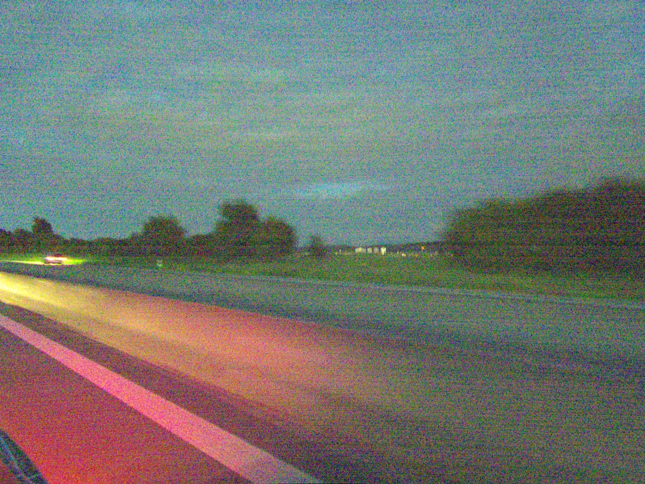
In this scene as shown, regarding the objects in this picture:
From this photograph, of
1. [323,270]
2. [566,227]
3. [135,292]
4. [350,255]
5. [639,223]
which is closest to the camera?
[135,292]

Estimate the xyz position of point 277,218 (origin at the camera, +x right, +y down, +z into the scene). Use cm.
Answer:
(-479, -239, 4244)

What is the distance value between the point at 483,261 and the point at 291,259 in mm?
18335

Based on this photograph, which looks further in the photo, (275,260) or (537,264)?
(275,260)

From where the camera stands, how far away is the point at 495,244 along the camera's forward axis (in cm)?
2535

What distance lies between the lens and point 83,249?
7887 cm

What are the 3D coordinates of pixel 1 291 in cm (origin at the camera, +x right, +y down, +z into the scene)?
(-995, 149, 1240)

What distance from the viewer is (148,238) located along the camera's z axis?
189 feet

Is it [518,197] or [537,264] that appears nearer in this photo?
[537,264]

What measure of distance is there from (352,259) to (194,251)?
2412cm

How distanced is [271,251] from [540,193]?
24285 mm

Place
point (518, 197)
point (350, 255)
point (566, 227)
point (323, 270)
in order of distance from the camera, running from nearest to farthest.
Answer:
point (566, 227) → point (518, 197) → point (323, 270) → point (350, 255)

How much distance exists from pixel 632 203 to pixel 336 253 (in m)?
25.6

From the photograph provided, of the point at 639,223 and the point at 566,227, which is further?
the point at 566,227

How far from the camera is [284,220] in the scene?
4181cm

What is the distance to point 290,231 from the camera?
41.1 m

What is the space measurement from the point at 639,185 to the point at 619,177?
39.1 inches

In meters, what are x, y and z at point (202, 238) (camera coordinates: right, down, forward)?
(-14.86, -0.40, 49.55)

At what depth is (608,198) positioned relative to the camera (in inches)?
841

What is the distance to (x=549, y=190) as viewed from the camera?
24.6 meters

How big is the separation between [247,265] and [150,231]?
24.5 meters

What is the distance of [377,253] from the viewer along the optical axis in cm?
3685

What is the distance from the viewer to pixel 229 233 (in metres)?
44.5
